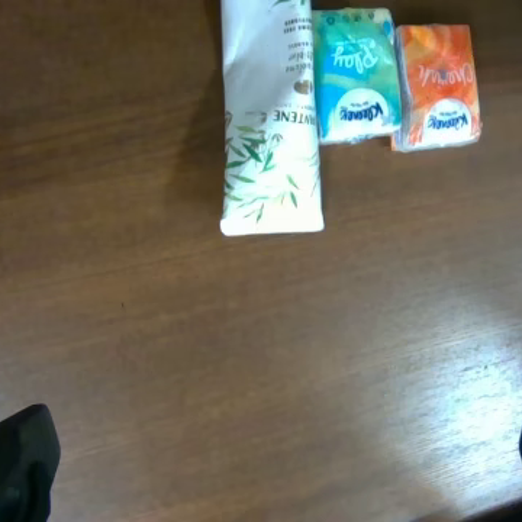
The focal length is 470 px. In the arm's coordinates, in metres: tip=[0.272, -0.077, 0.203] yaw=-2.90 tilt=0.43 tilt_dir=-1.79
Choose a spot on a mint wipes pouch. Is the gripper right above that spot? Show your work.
Mint wipes pouch: pixel (357, 89)
Spot straight below the gripper: (224, 289)
Error right in the picture ≈ 0.076 m
Error up in the picture ≈ 0.123 m
Picture right, in the arm's axes = (cos(yaw), sin(yaw)) = (cos(-2.90), sin(-2.90)) = (-0.971, -0.239)
Picture up, in the arm's axes = (-sin(yaw), cos(yaw)) = (0.239, -0.971)
Move = error right · picture right + error up · picture up = 0.076 · (-0.971, -0.239) + 0.123 · (0.239, -0.971) = (-0.044, -0.138) m
Target = tip + move = (0.272, -0.077) + (-0.044, -0.138) = (0.228, -0.215) m
Length of the move = √((-0.044)² + (-0.138)²) = 0.145 m
Lined up (within 0.02 m)? 0.145 ≥ 0.02, so no
